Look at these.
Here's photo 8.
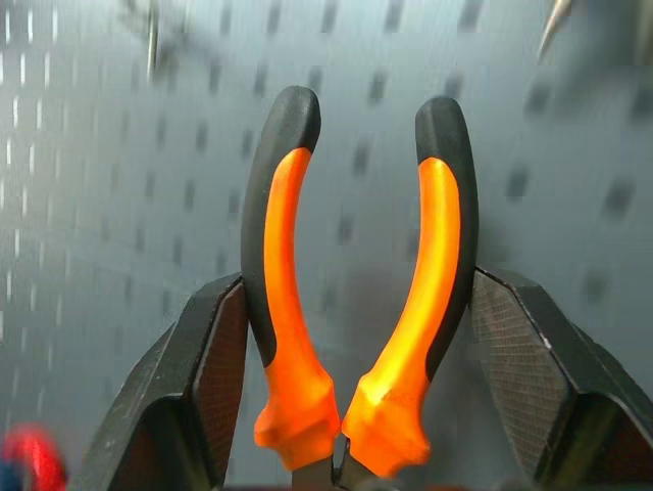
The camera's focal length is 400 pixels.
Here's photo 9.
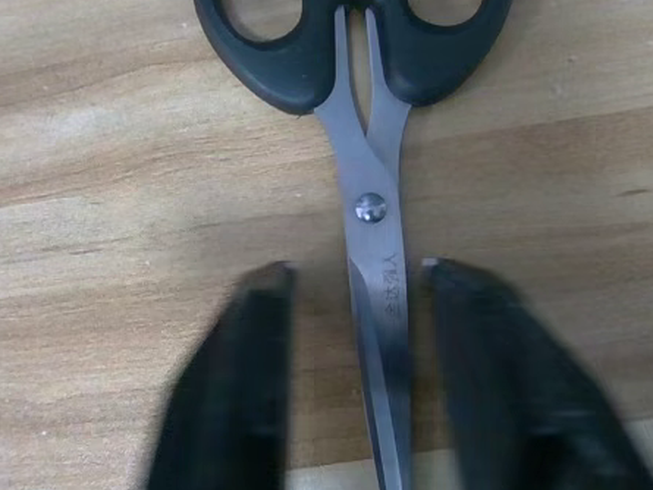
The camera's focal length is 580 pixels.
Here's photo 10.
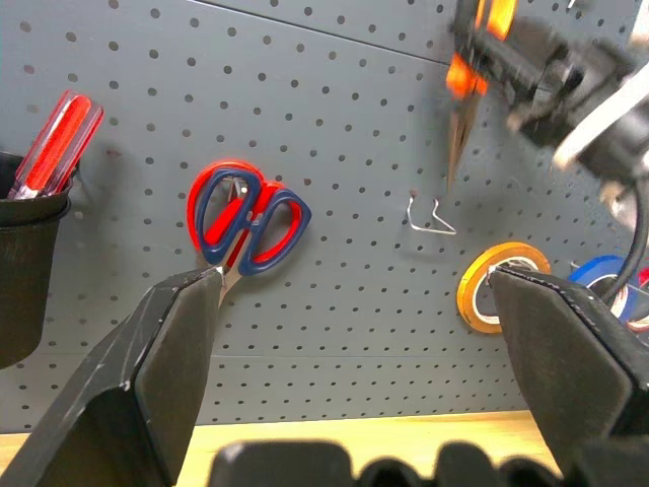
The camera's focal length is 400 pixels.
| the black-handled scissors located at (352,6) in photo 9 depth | 122 mm |
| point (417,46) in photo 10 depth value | 310 mm |
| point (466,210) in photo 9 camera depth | 119 mm |
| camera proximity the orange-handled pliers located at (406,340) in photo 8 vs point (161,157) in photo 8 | the orange-handled pliers located at (406,340) in photo 8 |
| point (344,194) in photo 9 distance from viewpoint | 118 mm |
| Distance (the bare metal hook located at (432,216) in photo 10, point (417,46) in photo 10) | 147 mm |
